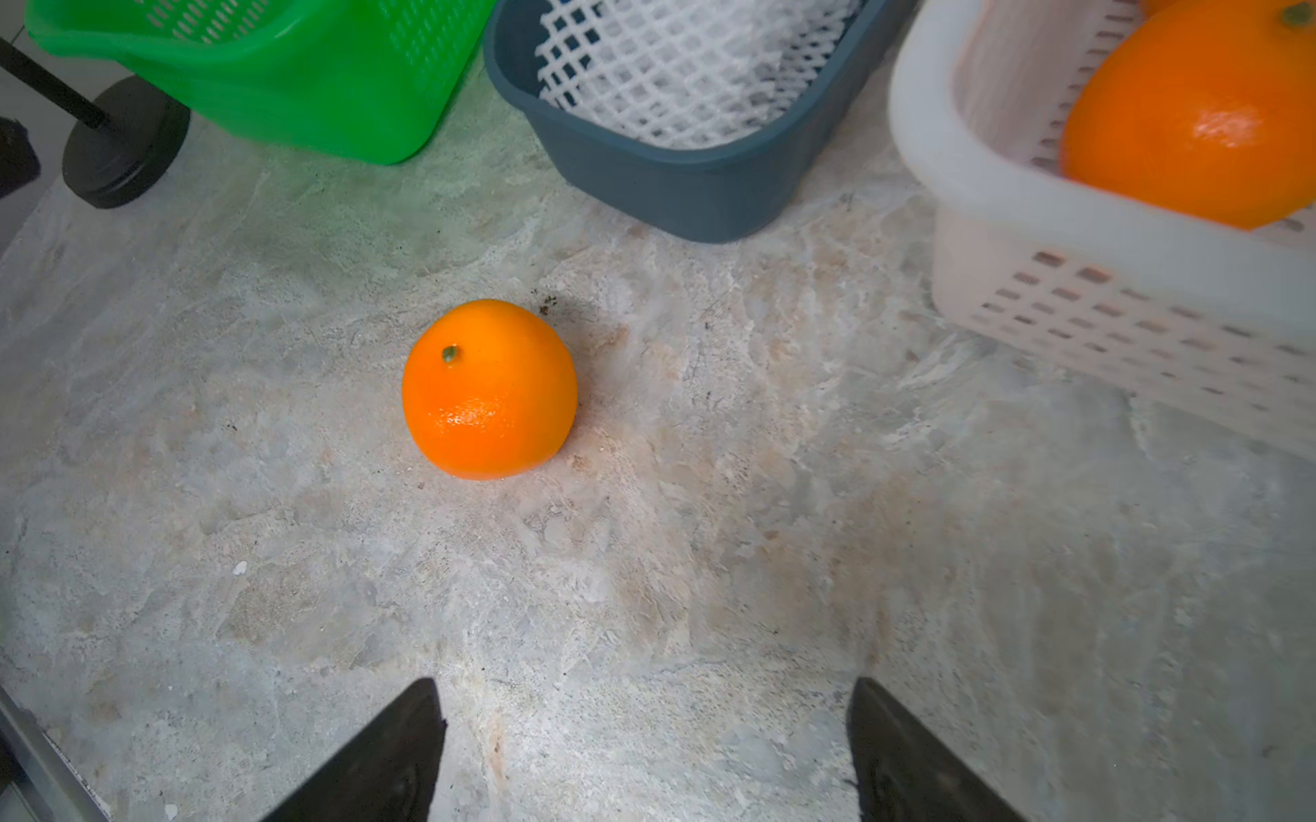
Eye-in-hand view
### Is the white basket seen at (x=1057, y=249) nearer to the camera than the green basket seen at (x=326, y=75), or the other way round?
The white basket.

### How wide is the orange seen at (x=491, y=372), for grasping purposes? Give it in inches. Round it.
Approx. 3 in.

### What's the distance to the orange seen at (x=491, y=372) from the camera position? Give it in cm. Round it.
Approx. 19 cm.

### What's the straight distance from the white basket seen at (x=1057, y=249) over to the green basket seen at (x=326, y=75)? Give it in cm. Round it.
Approx. 32 cm.

